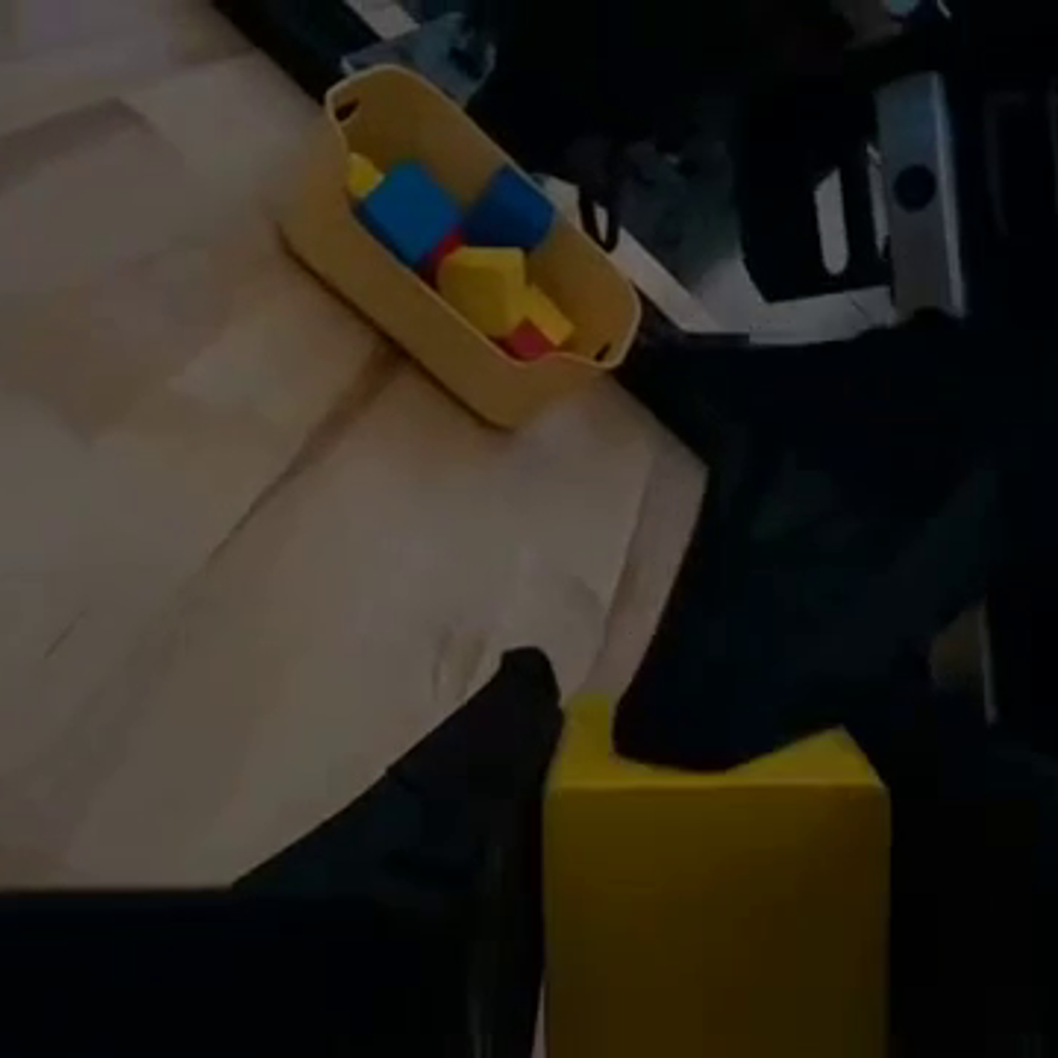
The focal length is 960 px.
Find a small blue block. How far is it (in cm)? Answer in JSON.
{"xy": [409, 210], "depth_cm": 37.0}
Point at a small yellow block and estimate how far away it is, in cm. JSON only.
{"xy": [480, 274], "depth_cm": 39.6}
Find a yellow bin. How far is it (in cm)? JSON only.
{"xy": [395, 119], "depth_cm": 42.4}
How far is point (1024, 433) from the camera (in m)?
0.115
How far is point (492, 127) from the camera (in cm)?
46.7
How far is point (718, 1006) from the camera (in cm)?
7.9
